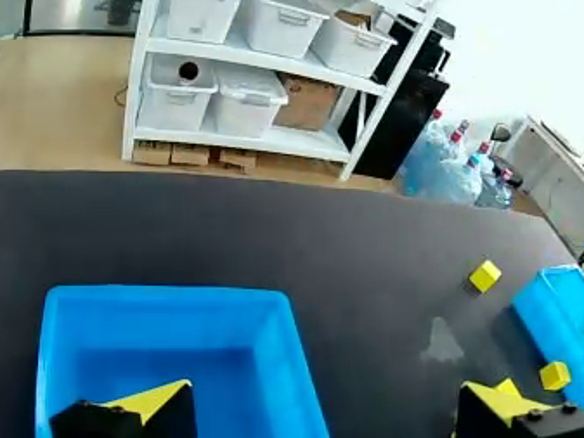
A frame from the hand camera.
Measured from the camera, the spot at (123, 37) is 2.46 metres away.
The depth gap between the spot at (297, 229) and the farther spot at (80, 109) is 1.21 metres.
Measured in 3D, the distance from the spot at (63, 21) to the spot at (80, 109) is 1.36 metres.
The 3D distance between the spot at (259, 217) and the spot at (297, 229) comes to 0.05 metres.
In this image, the depth of the spot at (311, 168) is roughly 1.88 metres.
The spot at (84, 203) has a depth from the camera of 0.35 metres.
Ranking the spot at (63, 21) and the spot at (259, 217) by depth, the farther comes out as the spot at (63, 21).
